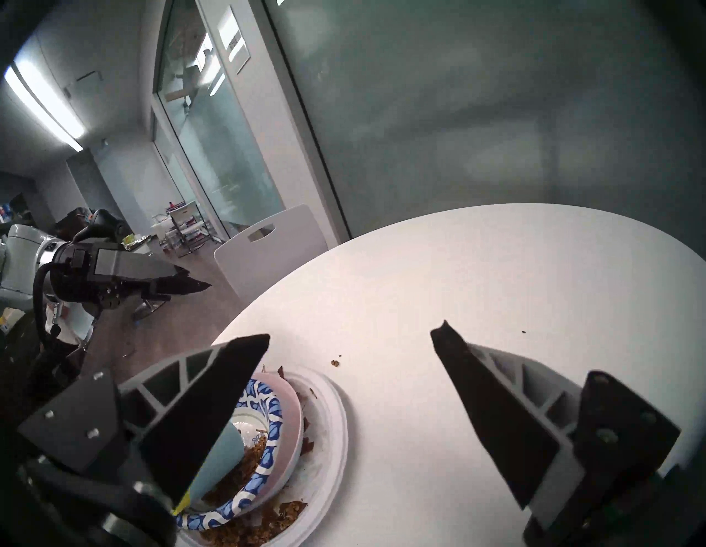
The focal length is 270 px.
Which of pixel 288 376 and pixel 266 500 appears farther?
pixel 288 376

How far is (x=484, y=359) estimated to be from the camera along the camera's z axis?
0.078 m

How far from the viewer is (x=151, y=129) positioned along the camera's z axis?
14.336 ft

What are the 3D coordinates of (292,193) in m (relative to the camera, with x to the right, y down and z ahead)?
(-0.319, -0.409, 1.478)

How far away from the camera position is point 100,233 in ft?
0.909

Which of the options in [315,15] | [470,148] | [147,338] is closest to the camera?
[470,148]

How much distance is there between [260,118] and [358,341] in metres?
1.334

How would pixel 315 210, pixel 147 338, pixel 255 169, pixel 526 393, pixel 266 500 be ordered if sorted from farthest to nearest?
1. pixel 147 338
2. pixel 255 169
3. pixel 315 210
4. pixel 266 500
5. pixel 526 393

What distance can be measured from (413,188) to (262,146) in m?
0.956

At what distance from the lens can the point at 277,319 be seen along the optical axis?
0.533 m

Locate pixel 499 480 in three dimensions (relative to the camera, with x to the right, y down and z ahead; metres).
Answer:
(0.128, 0.182, 0.191)

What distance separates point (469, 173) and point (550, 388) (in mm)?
847

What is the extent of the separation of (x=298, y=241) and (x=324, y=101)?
577mm

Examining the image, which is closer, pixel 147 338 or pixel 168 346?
pixel 168 346

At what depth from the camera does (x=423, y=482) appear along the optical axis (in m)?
0.215

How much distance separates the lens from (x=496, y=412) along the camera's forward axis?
0.068 meters

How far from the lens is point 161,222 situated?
4.708 metres

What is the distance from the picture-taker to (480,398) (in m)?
0.075

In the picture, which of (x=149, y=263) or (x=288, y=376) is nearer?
(x=149, y=263)

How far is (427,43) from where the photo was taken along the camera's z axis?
639mm

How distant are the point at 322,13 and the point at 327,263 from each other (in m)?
0.866

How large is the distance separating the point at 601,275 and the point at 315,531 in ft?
1.559

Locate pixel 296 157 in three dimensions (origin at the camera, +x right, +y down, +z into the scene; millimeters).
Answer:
(-251, -520, 1245)
